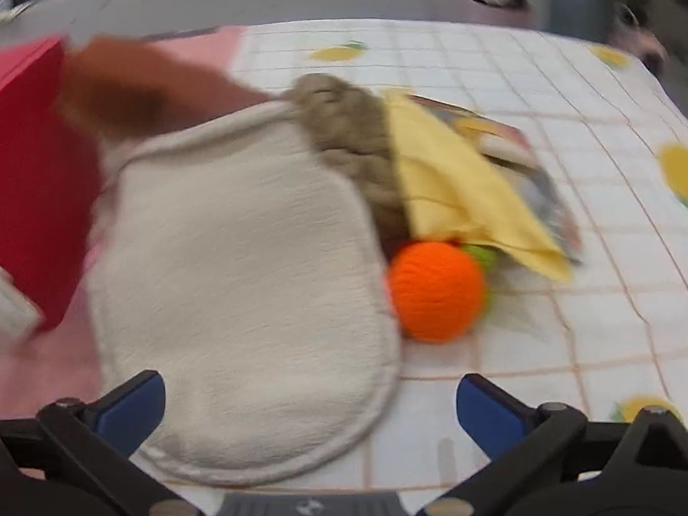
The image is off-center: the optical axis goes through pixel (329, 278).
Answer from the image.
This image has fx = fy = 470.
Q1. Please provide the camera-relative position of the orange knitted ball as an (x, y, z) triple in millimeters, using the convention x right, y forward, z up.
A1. 50, 186, -11

